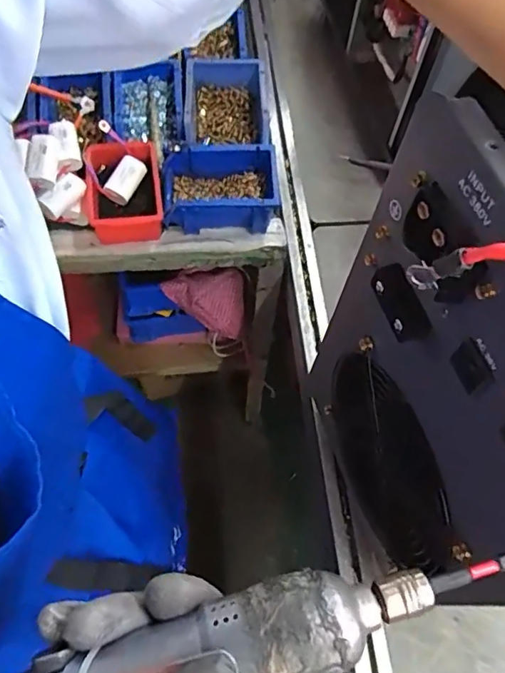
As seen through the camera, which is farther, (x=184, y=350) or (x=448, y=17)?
(x=184, y=350)

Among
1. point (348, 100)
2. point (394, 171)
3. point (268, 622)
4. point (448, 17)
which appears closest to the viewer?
point (268, 622)

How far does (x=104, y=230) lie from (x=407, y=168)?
51.3 centimetres

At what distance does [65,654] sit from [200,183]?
66.4 cm

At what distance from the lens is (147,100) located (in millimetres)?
832

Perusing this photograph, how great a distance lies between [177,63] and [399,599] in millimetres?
819

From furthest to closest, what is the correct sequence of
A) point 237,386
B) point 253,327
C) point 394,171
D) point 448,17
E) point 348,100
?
point 237,386 > point 253,327 > point 348,100 > point 394,171 > point 448,17

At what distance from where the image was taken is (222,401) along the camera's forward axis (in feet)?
4.783

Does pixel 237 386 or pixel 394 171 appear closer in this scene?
pixel 394 171

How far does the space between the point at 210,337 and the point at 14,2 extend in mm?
890

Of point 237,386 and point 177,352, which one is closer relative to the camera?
point 177,352

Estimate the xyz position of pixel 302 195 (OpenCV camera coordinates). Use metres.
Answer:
(0.080, -0.225, 0.853)

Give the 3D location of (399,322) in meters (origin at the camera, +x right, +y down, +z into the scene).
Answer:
(0.095, -0.009, 0.345)

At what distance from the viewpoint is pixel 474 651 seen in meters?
0.571

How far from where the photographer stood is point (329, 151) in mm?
903

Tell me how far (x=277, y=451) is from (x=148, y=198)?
0.865m

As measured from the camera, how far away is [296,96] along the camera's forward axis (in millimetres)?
974

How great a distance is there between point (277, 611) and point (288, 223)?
2.200ft

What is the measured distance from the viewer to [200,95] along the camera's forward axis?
0.857m

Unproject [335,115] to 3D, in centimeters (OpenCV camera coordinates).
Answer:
(14.3, -38.0, 92.2)

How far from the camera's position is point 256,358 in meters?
1.068

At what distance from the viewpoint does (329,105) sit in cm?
93.3

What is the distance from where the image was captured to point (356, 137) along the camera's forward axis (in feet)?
2.903
